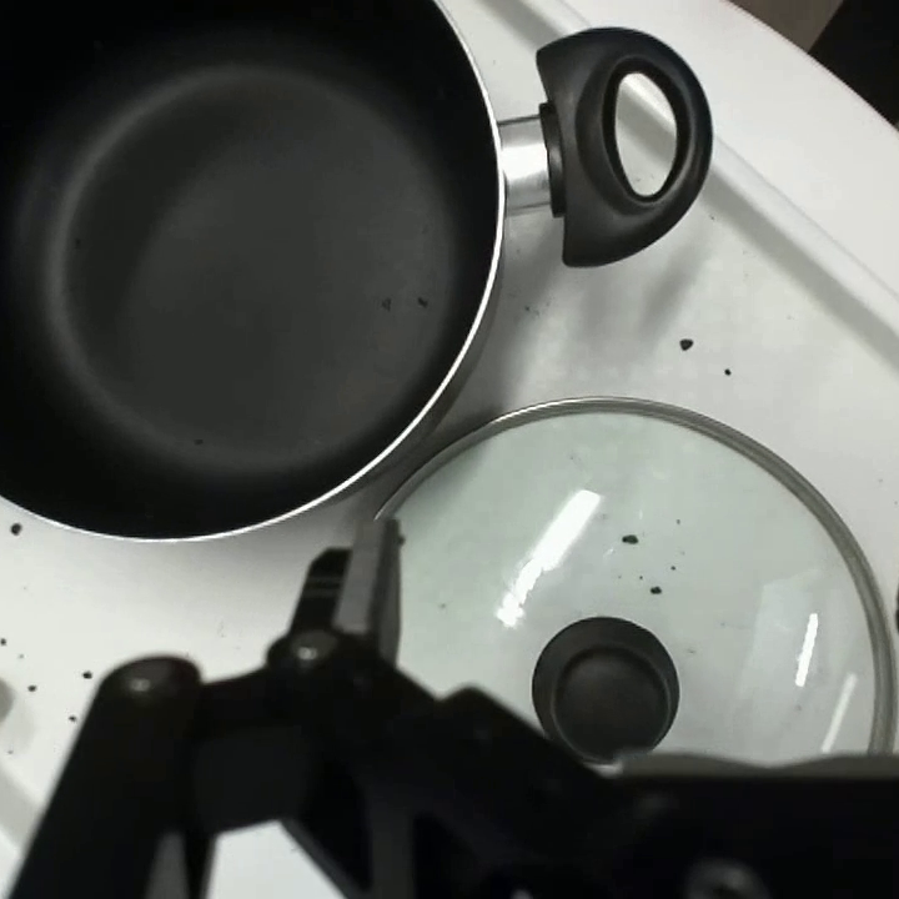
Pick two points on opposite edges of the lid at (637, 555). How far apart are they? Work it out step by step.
Actual span: about 15.3 cm
Endpoints: (636, 752), (638, 401)
Apparent span = sqrt((638 - 636)^2 + (752 - 401)^2) = 351 px
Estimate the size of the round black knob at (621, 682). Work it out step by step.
Actual span: about 5.8 cm
Endpoints: (536, 708), (674, 667)
Apparent span = sqrt((674 - 536)^2 + (708 - 667)^2) = 144 px
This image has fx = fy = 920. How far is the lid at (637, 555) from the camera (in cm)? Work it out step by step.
Depth = focal length * actual span / apparent span = 920 * 15.3 / 351 = 40.1 cm
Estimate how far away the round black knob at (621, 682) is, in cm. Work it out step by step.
Depth = focal length * actual span / apparent span = 920 * 5.8 / 144 = 37.1 cm
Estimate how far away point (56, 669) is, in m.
0.44
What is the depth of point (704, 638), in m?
0.41
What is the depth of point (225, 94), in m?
0.42
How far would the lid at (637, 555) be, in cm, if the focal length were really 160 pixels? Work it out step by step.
Depth = focal length * actual span / apparent span = 160 * 15.3 / 351 = 7.0 cm
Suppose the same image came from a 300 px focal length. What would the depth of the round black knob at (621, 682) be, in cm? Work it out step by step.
Depth = focal length * actual span / apparent span = 300 * 5.8 / 144 = 12.1 cm
